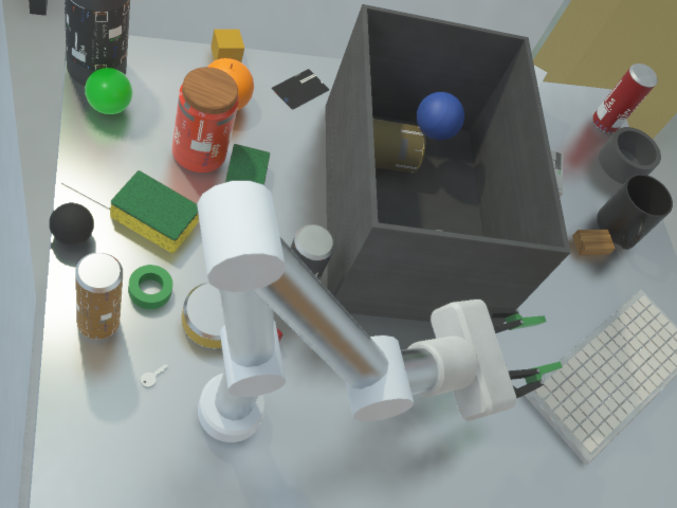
**Compare the depth of the keyboard at (613,376) and the can at (98,294). Which is farther?**
the keyboard

**Compare the depth of pixel (35,383) and pixel (335,260). Which is farther?**
pixel (35,383)

**Compare the depth of pixel (200,236) and pixel (488,316). Which is farther?**
pixel (200,236)

**Compare the depth of pixel (246,266) and pixel (458,201). Which is farther?**
pixel (458,201)

**Less than 2.5 m from the camera: is that where pixel (1,345) is?**
yes

